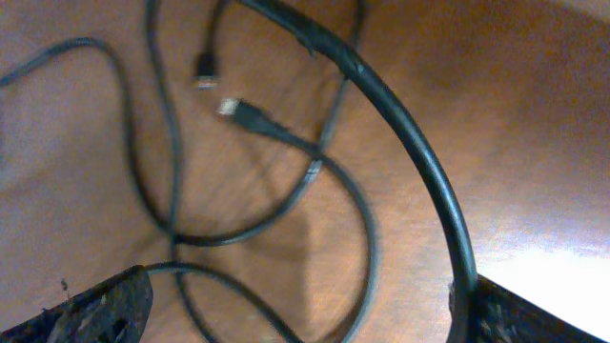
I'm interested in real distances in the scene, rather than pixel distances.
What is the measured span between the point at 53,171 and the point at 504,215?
0.31 metres

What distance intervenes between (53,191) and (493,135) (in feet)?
0.99

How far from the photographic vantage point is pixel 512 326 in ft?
0.22

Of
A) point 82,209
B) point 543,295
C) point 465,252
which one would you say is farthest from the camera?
point 82,209

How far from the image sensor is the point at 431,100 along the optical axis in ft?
0.63

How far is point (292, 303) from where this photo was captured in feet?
0.60

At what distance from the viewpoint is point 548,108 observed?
7.01 inches

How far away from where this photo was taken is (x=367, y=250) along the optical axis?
0.594 ft

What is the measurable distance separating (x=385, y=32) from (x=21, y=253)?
30.0cm

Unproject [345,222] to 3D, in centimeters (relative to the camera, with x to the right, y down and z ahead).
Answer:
(2.6, 3.1, 18.6)

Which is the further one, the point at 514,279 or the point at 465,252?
the point at 514,279

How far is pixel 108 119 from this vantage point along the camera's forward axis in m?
0.23

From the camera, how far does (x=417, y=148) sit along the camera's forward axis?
0.08 metres

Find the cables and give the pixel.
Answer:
[418, 156]

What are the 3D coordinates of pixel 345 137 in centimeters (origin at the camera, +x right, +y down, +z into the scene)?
(2.7, -2.1, 19.6)

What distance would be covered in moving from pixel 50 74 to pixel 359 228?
275 mm

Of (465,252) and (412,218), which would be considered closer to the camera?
(465,252)

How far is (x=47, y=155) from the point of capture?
0.23 meters
